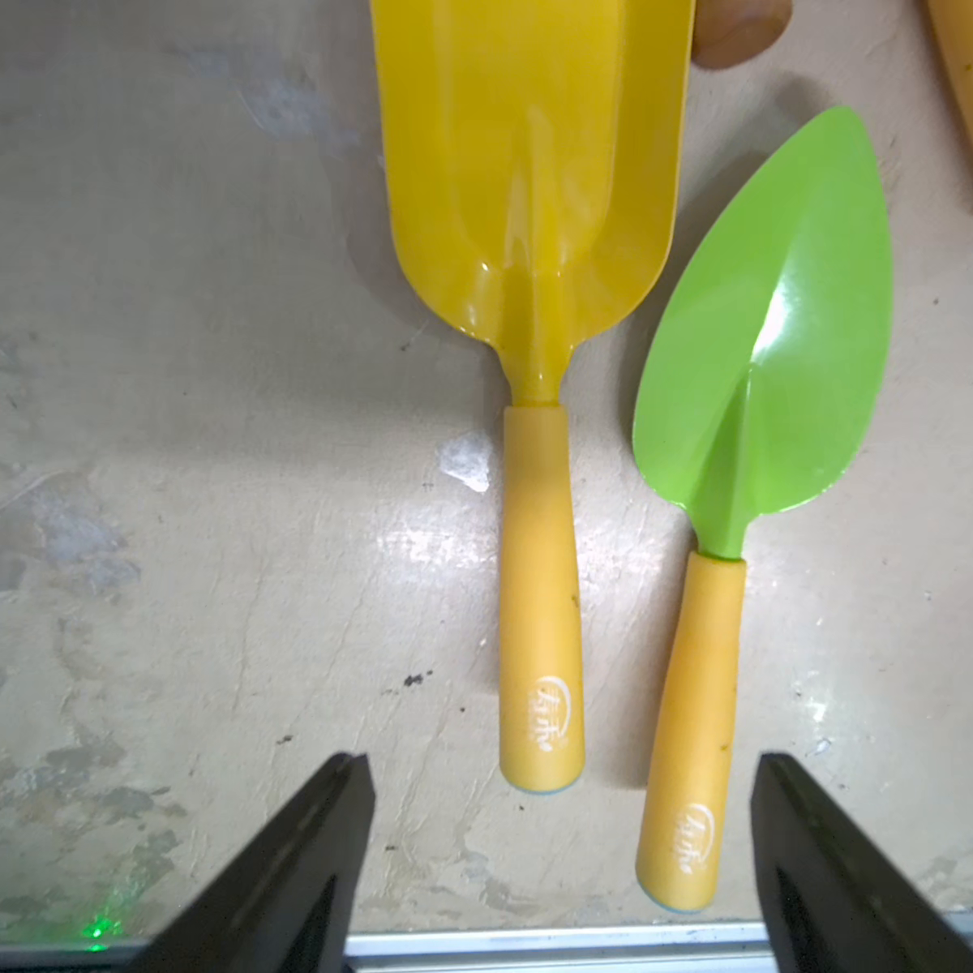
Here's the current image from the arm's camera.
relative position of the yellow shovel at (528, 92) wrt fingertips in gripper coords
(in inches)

0 in left, 4 in up and 3 in forward

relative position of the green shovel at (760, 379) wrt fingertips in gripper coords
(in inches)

2 in right, 2 in up and 3 in forward

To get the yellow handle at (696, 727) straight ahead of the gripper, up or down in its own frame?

down

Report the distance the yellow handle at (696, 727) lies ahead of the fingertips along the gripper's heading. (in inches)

2 in

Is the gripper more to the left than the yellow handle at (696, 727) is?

yep

